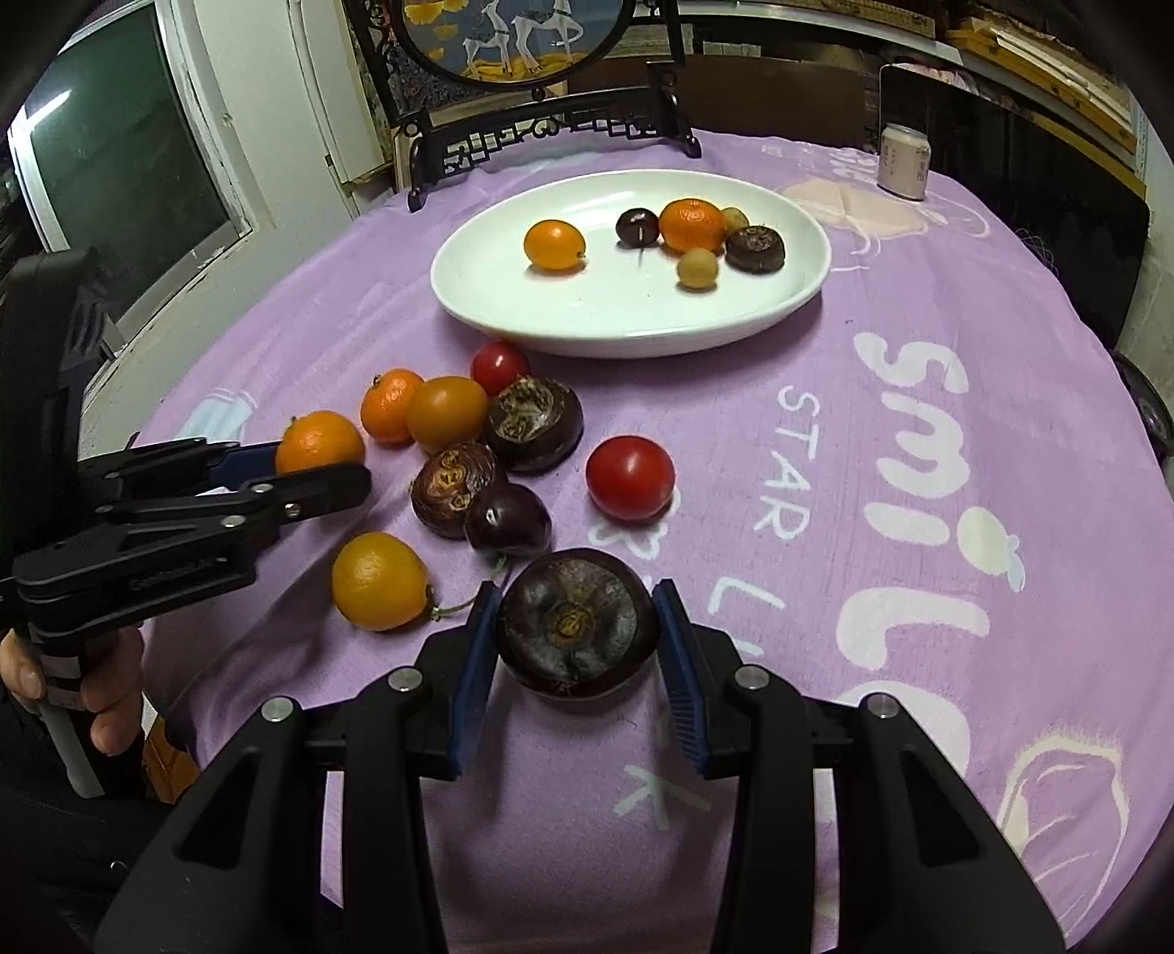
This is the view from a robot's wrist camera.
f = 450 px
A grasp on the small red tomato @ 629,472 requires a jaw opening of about 3.1 cm.
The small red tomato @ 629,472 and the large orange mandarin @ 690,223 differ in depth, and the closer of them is the small red tomato.
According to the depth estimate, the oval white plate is 24.4 cm from the camera.
